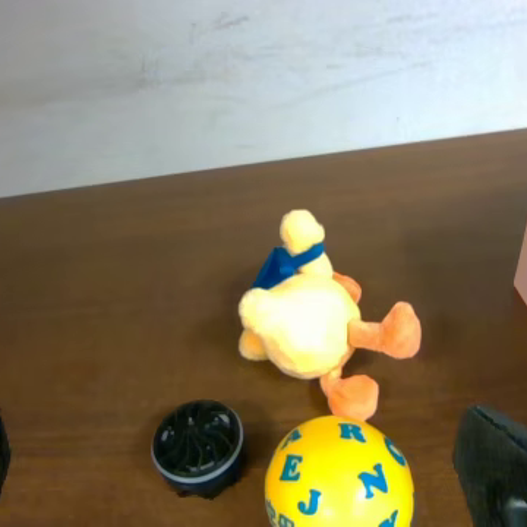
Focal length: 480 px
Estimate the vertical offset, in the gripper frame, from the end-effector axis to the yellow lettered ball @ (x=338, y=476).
down by 0.101 m
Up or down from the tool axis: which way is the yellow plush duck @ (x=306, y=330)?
down
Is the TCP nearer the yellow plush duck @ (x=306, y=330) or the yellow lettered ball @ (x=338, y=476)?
the yellow lettered ball
